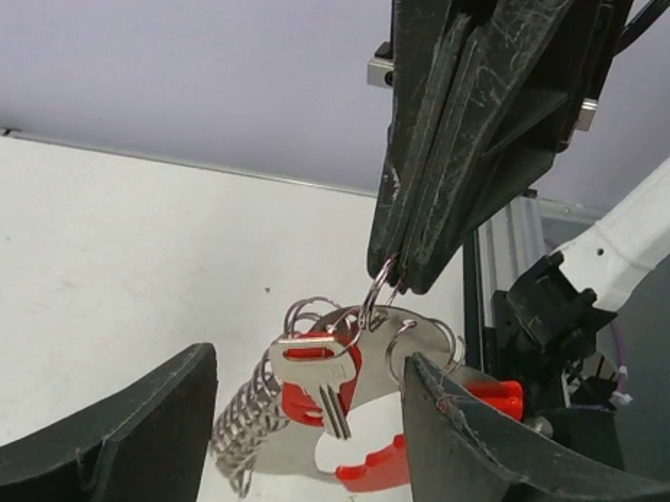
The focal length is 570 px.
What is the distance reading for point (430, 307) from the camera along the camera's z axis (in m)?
0.675

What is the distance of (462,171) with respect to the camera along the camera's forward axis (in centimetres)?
14.4

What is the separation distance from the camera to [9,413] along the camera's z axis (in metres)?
0.519

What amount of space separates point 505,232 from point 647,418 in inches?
11.36

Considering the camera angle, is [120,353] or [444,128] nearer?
[444,128]

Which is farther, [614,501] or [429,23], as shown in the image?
[429,23]

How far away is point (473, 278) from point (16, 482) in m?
0.689

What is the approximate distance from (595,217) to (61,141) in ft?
2.511

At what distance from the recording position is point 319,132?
79.7 centimetres

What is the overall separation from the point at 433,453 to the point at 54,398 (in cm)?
53.3

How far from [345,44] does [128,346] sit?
435mm

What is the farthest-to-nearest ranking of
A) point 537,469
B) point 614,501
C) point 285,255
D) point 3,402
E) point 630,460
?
point 285,255, point 630,460, point 3,402, point 537,469, point 614,501

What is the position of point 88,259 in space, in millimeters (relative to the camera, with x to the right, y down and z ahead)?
(-287, 10, 658)

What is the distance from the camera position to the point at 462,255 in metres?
0.742

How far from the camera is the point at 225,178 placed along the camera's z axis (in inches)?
30.87

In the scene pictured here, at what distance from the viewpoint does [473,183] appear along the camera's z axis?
151 millimetres

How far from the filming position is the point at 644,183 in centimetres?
47.4

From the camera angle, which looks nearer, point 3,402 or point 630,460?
point 3,402

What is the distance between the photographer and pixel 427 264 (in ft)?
0.487

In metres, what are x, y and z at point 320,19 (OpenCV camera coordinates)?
(-0.017, -0.271, 0.690)

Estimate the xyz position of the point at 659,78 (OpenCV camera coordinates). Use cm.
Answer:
(38.3, -20.3, 69.0)

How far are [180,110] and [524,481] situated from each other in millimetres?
797

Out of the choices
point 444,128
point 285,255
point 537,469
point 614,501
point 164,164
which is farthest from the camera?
point 164,164
